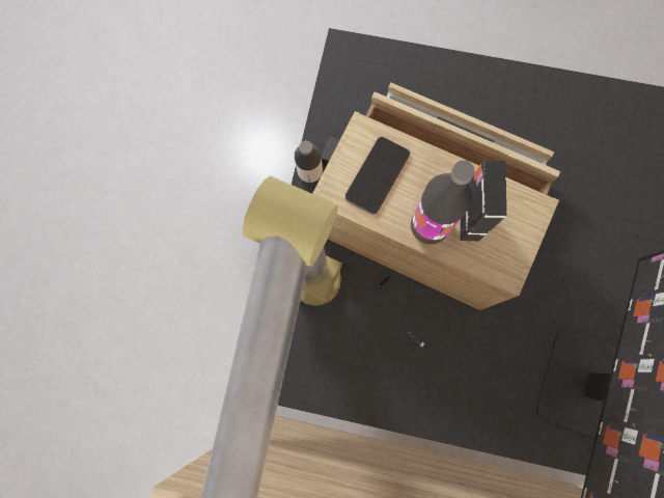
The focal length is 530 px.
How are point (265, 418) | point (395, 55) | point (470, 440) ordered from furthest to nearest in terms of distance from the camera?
1. point (395, 55)
2. point (470, 440)
3. point (265, 418)

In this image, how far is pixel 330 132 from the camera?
1.368 meters

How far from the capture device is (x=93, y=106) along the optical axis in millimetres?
2120

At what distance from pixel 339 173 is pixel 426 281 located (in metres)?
0.359

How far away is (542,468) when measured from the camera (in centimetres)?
179.6

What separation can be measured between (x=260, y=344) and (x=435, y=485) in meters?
0.793

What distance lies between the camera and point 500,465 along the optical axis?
1801 millimetres

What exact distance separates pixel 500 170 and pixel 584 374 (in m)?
0.632

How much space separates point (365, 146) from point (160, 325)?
1212 millimetres

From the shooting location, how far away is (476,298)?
3.806 ft

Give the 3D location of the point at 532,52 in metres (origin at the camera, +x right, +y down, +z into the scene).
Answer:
(0.801, -0.785, 2.117)

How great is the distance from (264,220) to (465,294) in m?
0.637

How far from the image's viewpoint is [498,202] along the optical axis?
841 mm

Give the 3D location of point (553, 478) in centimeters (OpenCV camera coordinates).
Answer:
(74.7, 77.5, 178.8)

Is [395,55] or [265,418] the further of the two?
[395,55]

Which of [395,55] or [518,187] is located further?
[395,55]

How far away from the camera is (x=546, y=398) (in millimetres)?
1208

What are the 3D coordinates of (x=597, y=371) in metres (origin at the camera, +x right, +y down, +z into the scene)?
(0.608, 0.282, 1.217)

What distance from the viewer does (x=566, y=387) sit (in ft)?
3.975

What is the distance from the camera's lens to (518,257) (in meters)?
1.006

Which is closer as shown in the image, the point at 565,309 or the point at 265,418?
the point at 265,418

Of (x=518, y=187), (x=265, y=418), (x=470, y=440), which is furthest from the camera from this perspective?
(x=470, y=440)

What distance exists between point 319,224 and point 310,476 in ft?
2.009
